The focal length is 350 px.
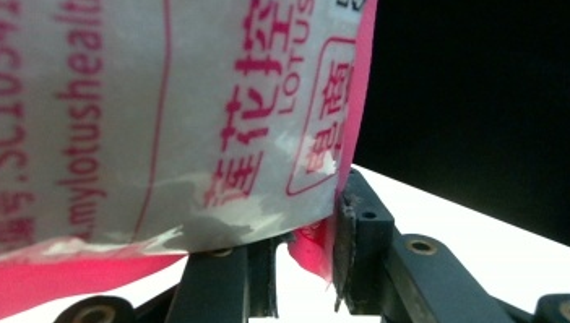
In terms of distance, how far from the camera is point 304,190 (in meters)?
0.077

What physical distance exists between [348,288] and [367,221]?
0.018m

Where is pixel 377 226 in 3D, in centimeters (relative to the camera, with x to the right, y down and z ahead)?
(2.0, 1.4, 7.7)

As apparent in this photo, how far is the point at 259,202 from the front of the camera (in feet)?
0.231

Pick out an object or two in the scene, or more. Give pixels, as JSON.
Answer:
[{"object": "packet", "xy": [127, 111]}]

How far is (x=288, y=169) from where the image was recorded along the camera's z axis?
71 millimetres

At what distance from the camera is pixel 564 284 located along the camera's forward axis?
22.3cm

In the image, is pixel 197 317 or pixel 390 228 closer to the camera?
pixel 197 317

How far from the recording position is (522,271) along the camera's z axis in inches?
8.95

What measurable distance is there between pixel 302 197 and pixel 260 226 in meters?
0.011

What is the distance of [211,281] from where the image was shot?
0.063m

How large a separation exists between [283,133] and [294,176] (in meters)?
0.011

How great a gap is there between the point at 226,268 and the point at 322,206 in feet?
0.091

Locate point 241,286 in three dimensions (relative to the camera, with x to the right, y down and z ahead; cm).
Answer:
(-0.8, 2.2, 6.2)

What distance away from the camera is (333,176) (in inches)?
3.20

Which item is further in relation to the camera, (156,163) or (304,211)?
(304,211)

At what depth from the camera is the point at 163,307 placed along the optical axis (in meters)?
0.065
